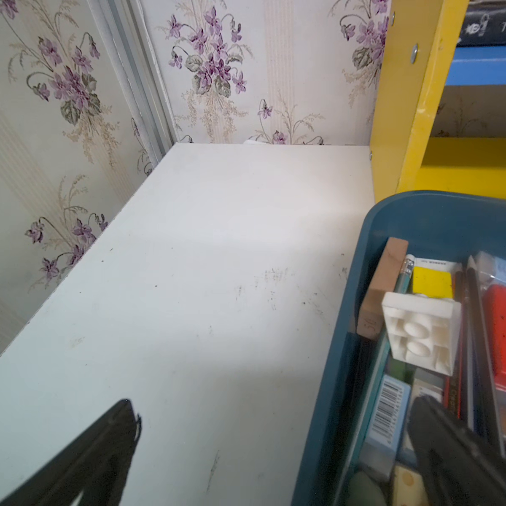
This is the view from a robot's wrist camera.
Check whether the blue tray @ (445, 205) sits less than 100 millimetres away from the jaw tips. True or false?
False
